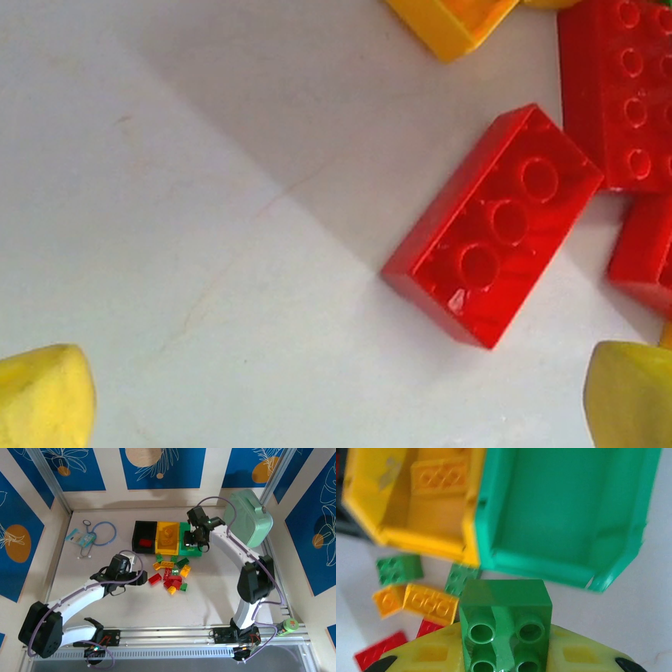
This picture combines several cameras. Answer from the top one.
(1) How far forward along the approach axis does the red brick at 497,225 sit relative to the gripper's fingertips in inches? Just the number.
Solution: 2.9
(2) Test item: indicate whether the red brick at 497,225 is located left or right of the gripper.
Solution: right
